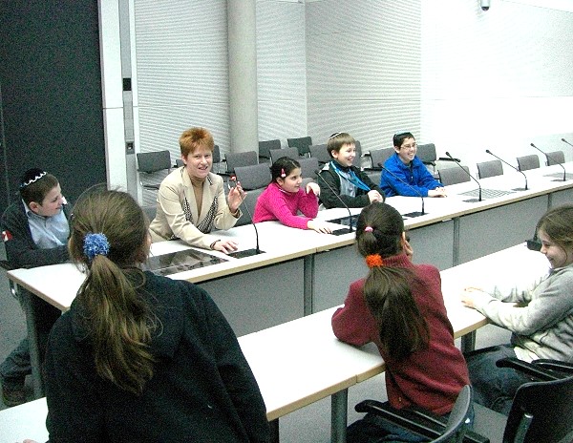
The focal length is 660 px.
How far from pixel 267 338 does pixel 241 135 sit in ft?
19.9

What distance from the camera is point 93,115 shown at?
726 cm

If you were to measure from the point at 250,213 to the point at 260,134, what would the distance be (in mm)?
4531

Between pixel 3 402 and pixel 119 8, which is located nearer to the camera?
pixel 3 402

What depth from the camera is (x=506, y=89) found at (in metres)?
9.23

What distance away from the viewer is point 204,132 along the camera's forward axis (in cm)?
369

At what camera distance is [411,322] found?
2.01 metres

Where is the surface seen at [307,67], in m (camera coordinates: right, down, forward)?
(0.30, -2.23, 9.59)

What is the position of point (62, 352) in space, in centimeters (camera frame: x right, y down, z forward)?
(-45, 27, 134)

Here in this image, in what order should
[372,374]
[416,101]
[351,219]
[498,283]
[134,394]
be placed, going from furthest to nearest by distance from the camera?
[416,101]
[351,219]
[498,283]
[372,374]
[134,394]

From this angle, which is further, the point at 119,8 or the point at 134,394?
the point at 119,8

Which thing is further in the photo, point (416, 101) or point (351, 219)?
point (416, 101)

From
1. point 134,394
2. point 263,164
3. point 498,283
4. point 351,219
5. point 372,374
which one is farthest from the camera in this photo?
point 263,164

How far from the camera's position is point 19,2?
6.66 meters

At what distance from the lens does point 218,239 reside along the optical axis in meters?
3.66

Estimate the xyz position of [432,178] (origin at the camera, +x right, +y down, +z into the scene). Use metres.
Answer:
(1.21, -0.36, 5.51)

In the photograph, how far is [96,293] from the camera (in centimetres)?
134

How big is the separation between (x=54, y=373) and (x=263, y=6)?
26.3 ft

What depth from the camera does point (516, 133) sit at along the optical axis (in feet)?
30.9

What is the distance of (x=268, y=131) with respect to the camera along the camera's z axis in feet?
29.9

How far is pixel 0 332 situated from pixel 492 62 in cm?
715

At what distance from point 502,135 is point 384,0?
2.51 metres

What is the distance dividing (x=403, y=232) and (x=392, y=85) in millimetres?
6652
